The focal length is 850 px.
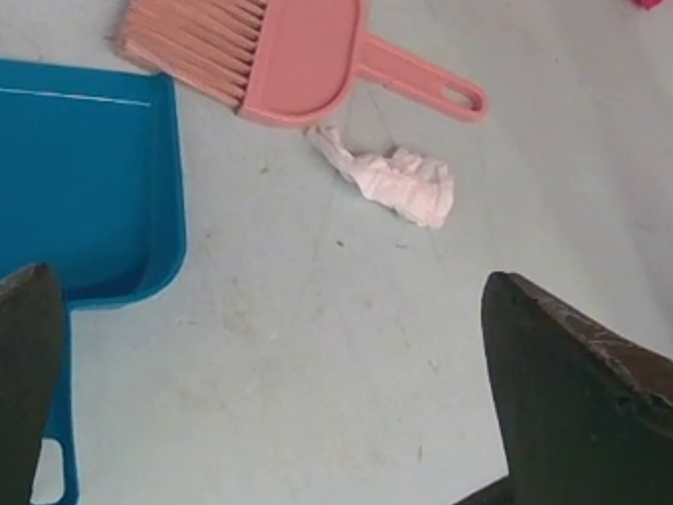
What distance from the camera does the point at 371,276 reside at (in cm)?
39.7

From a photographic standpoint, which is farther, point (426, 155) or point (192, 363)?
point (426, 155)

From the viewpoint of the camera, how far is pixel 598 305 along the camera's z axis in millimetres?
461

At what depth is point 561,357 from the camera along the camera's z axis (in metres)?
0.111

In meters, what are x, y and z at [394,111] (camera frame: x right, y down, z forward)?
(0.029, -0.072, 0.434)

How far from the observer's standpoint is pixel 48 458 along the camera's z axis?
1.002 feet

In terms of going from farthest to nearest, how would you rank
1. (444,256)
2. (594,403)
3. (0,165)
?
(444,256) > (0,165) > (594,403)

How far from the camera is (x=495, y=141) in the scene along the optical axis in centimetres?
46.1

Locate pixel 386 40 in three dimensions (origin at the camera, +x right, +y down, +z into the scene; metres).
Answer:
(0.026, -0.111, 0.441)

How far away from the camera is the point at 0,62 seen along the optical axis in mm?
335

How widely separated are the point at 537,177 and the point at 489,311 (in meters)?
0.335

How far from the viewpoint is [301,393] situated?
36.2 cm

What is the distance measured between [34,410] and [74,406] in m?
0.190

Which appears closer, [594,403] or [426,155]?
[594,403]

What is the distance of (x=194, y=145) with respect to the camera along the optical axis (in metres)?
0.372

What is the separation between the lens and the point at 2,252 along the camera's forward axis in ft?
1.039

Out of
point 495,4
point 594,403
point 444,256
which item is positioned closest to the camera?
point 594,403

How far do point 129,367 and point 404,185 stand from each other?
0.154m

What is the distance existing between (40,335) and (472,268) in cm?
31.1

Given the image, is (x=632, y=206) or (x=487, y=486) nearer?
(x=487, y=486)

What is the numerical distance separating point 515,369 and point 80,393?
0.227 m

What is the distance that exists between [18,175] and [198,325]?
9.4 centimetres

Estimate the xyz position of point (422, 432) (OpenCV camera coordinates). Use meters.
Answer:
(0.037, 0.079, 0.386)
